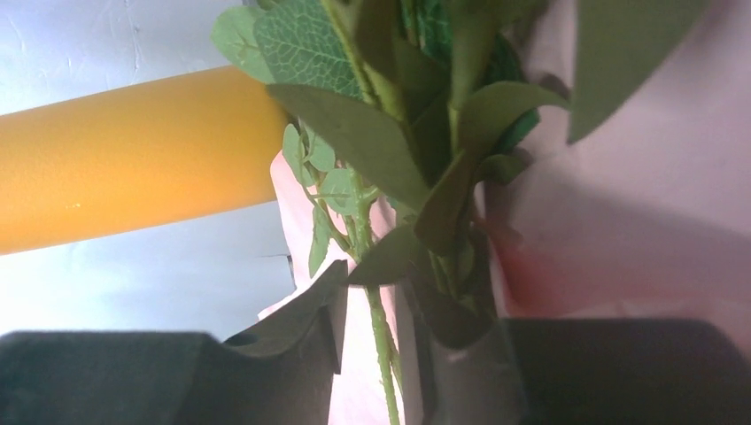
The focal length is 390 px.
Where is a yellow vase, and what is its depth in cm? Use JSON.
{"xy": [142, 155], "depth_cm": 26.9}
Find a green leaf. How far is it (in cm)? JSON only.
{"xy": [614, 75], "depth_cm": 7.1}
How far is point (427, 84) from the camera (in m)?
0.106
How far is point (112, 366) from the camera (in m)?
0.031
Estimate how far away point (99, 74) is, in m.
0.474
